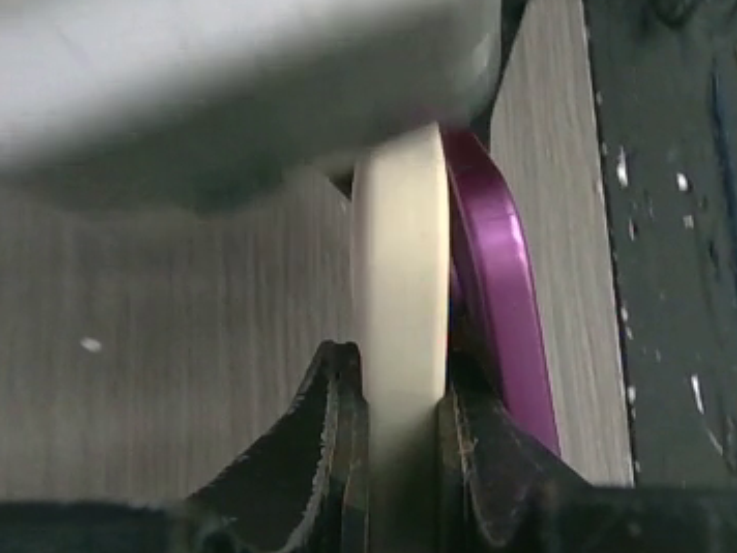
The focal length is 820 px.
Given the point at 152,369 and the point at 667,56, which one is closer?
the point at 152,369

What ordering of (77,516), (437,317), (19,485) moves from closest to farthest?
1. (77,516)
2. (437,317)
3. (19,485)

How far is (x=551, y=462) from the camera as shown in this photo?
0.092 metres

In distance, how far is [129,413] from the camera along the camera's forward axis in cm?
26.0

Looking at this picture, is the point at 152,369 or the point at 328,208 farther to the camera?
the point at 328,208

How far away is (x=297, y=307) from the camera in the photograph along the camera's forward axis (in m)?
0.282

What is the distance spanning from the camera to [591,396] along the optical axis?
0.299m

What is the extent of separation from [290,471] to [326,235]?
0.205m

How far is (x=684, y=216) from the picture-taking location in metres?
0.330

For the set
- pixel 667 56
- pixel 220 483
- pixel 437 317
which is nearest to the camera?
pixel 220 483

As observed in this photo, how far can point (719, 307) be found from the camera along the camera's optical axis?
32.3 centimetres

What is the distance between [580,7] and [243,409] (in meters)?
0.220

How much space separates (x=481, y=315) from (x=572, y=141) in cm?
23.2

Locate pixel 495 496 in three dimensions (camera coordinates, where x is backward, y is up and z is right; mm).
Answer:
(-80, -22, 13)

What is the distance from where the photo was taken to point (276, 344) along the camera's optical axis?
277 millimetres

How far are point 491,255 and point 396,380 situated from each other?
0.071 feet

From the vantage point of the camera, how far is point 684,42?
13.83 inches

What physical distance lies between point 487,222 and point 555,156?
0.225 m

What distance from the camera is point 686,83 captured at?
1.137 ft

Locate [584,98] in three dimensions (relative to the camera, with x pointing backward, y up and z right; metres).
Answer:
(-0.332, 0.074, 0.090)

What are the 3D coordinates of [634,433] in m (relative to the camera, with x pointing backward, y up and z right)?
(-0.300, -0.059, 0.100)

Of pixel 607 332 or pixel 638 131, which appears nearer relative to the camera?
pixel 607 332
